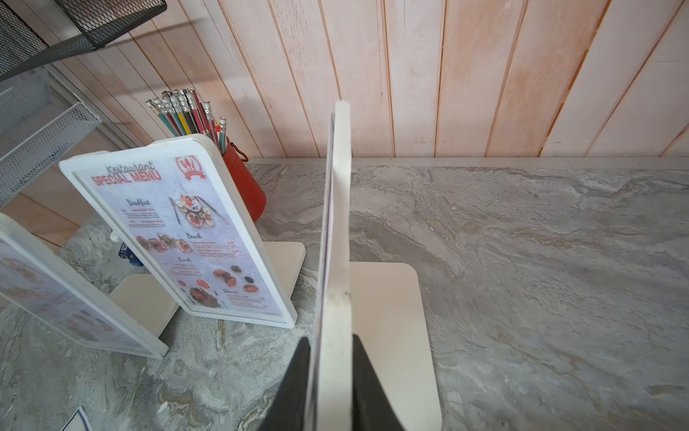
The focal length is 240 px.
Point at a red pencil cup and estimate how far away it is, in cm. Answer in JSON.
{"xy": [252, 193], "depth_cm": 38.8}
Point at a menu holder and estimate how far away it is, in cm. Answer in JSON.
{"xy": [161, 190], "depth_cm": 19.6}
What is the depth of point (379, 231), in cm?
33.0
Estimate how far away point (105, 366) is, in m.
0.338
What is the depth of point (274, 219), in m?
0.399
